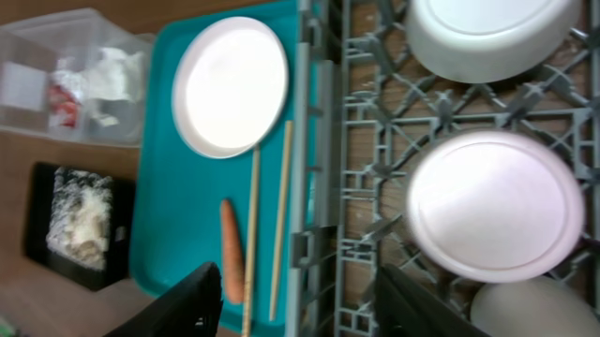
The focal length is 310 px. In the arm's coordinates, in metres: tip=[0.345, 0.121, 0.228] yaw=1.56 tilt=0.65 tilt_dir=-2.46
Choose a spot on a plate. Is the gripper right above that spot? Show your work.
Plate: at (232, 76)
Spot straight below the gripper: (399, 215)
Error right in the picture: about -0.217 m
Error up in the picture: about 0.176 m
Picture right, in the arm's axes = (cos(yaw), sin(yaw)) = (cos(1.56), sin(1.56)) = (0.011, 1.000)
Picture up, in the arm's axes = (-sin(yaw), cos(yaw)) = (-1.000, 0.011)
Move = error right * picture right + error up * picture up = -0.217 * (0.011, 1.000) + 0.176 * (-1.000, 0.011) = (-0.178, -0.215) m
Target = tip + move = (0.345, 0.121) + (-0.178, -0.215) = (0.167, -0.094) m
Distance to move = sqrt((-0.178)^2 + (-0.215)^2) = 0.279 m
Lined up (within 0.02 m)? 0.279 >= 0.02, so no
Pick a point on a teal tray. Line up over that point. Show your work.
Teal tray: at (186, 182)
Spot straight below the gripper: (399, 215)
Error right in the picture: about -0.300 m
Error up in the picture: about 0.032 m
Picture right, in the arm's axes = (cos(yaw), sin(yaw)) = (cos(1.56), sin(1.56)) = (0.011, 1.000)
Picture up, in the arm's axes = (-sin(yaw), cos(yaw)) = (-1.000, 0.011)
Move = error right * picture right + error up * picture up = -0.300 * (0.011, 1.000) + 0.032 * (-1.000, 0.011) = (-0.035, -0.300) m
Target = tip + move = (0.345, 0.121) + (-0.035, -0.300) = (0.310, -0.179) m
Distance to move = sqrt((-0.035)^2 + (-0.300)^2) = 0.302 m
Lined up before moving (within 0.02 m)? 0.302 >= 0.02, so no
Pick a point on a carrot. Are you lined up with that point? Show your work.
Carrot: at (232, 246)
Spot straight below the gripper: (399, 215)
Error right in the picture: about -0.197 m
Error up in the picture: about -0.048 m
Picture right, in the arm's axes = (cos(yaw), sin(yaw)) = (cos(1.56), sin(1.56)) = (0.011, 1.000)
Picture up, in the arm's axes = (-sin(yaw), cos(yaw)) = (-1.000, 0.011)
Move = error right * picture right + error up * picture up = -0.197 * (0.011, 1.000) + (-0.048) * (-1.000, 0.011) = (0.046, -0.198) m
Target = tip + move = (0.345, 0.121) + (0.046, -0.198) = (0.391, -0.077) m
Distance to move = sqrt(0.046^2 + (-0.198)^2) = 0.203 m
Lined up (within 0.02 m)? 0.203 >= 0.02, so no
